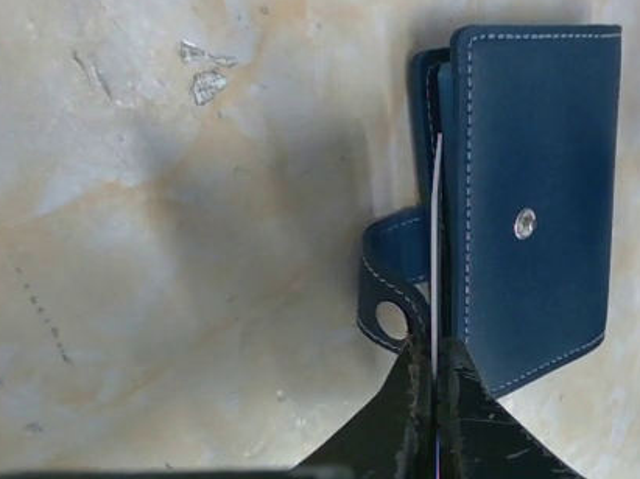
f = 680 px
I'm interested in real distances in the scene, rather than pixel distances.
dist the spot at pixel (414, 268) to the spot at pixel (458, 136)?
Just about 0.037 m.
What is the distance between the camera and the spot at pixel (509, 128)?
Roughly 0.171 m.
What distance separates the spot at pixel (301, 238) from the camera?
Maybe 0.163 m.
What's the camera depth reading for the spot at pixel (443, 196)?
Its depth is about 0.174 m.
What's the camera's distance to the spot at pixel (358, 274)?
About 0.172 m.
